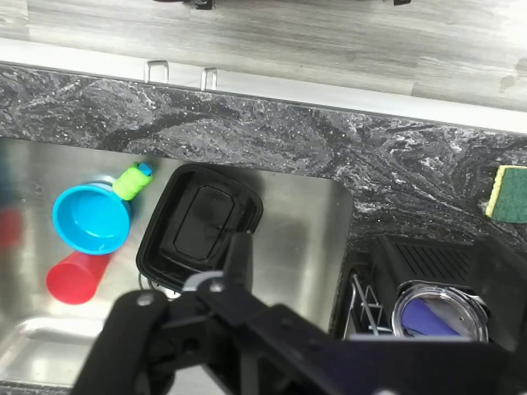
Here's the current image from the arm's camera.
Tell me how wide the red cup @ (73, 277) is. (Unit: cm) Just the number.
6.9
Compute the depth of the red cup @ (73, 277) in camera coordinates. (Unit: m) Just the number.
0.632
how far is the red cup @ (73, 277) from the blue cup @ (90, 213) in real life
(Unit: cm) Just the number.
10.5
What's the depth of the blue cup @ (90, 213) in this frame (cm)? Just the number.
66.1
